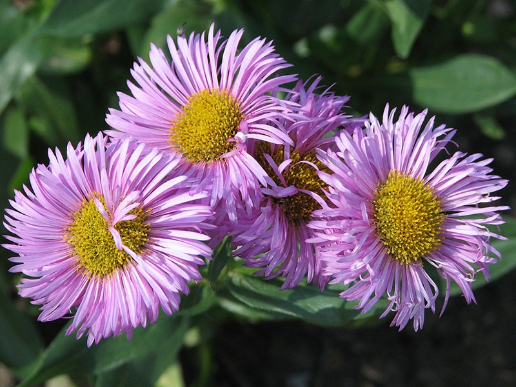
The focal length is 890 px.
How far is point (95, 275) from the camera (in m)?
0.178
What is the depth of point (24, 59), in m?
0.257
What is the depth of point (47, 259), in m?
0.175
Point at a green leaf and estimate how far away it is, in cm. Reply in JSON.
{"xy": [299, 301], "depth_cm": 19.3}
